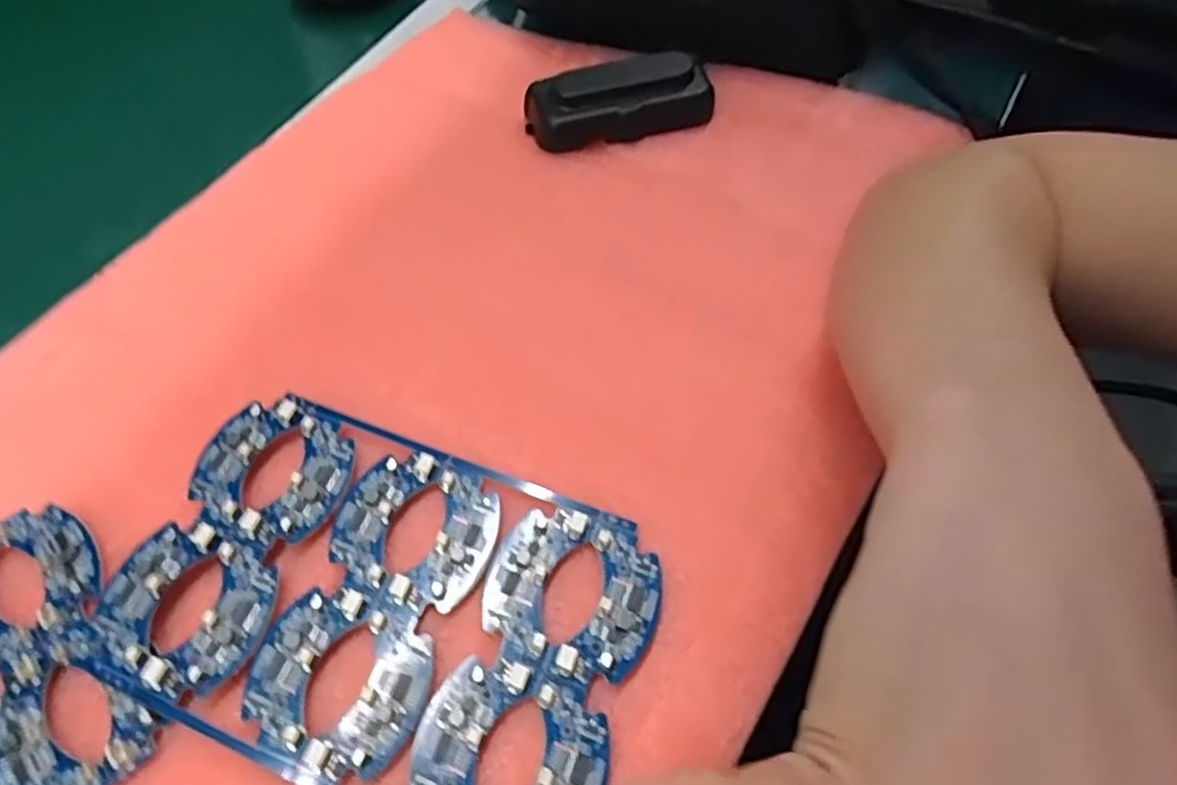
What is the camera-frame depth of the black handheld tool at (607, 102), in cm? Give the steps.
Edges: (525, 123), (710, 81)
Physical size across the line of sight ≈ 11.1 cm
Apparent size = √((710 - 525)² + (123 - 81)²) = 190 px
Focal length ≈ 710 px
Depth = focal length × physical size / apparent size = 710 × 11.1 / 190 = 41.5 cm
